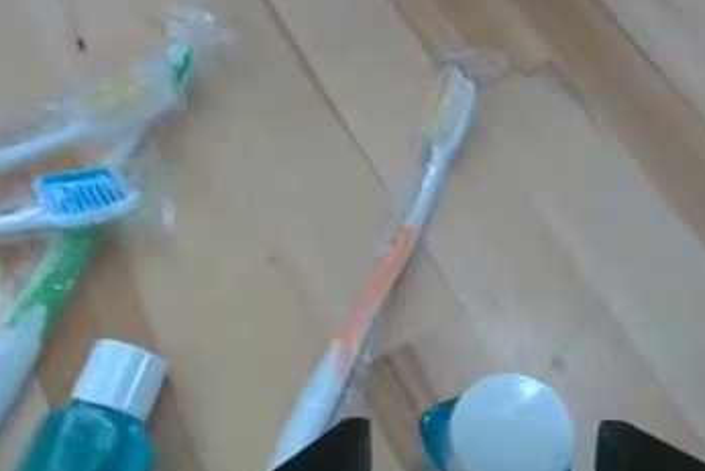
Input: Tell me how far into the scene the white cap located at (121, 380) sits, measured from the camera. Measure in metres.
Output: The photo places the white cap located at (121, 380) at a depth of 0.195 meters.
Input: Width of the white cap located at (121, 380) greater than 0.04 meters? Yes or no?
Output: No.
